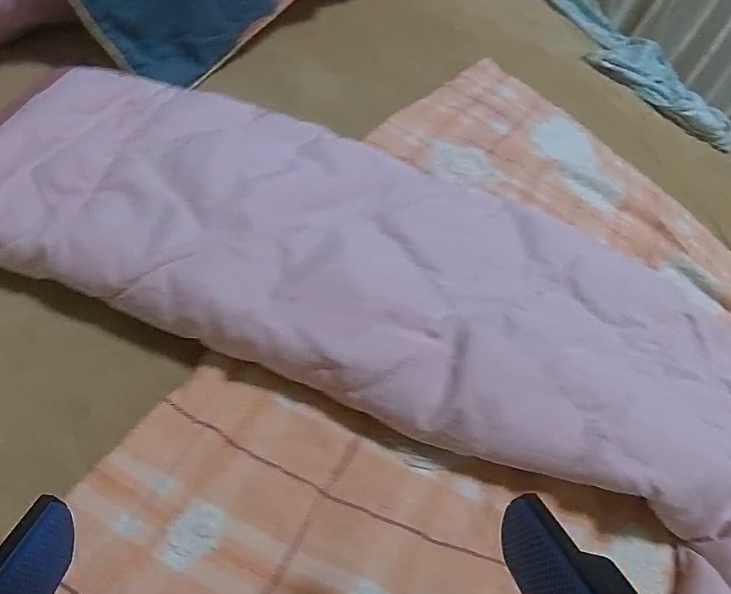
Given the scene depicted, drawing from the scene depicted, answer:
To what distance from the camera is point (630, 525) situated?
226mm

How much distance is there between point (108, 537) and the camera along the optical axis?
0.140 meters

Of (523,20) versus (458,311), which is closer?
(458,311)

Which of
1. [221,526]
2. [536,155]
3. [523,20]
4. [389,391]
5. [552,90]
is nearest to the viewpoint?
[221,526]

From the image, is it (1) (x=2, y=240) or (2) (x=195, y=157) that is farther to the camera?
(2) (x=195, y=157)

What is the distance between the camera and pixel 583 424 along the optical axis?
20.7 centimetres

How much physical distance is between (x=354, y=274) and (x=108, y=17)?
23.2cm

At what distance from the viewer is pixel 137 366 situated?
0.611 feet

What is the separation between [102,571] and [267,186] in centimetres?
17.4

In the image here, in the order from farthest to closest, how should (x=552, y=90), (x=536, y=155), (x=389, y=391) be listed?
(x=552, y=90) > (x=536, y=155) > (x=389, y=391)

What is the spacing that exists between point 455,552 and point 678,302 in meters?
0.243

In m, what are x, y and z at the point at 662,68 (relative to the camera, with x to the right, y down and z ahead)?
(0.639, -0.492, 0.911)

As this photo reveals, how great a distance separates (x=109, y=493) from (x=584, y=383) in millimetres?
199

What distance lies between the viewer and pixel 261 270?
20.1 centimetres

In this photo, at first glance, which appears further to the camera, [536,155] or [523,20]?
[523,20]

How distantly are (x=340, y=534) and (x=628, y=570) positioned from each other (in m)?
0.154

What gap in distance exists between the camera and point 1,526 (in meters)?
0.129

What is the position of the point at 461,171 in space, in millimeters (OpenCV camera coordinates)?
(70, -89, 364)

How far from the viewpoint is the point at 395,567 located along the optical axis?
170 mm

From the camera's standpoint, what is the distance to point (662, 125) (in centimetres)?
76.6

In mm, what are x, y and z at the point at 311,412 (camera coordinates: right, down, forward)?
(-21, 45, 201)

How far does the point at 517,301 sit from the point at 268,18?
0.278m

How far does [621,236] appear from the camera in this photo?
1.331 ft
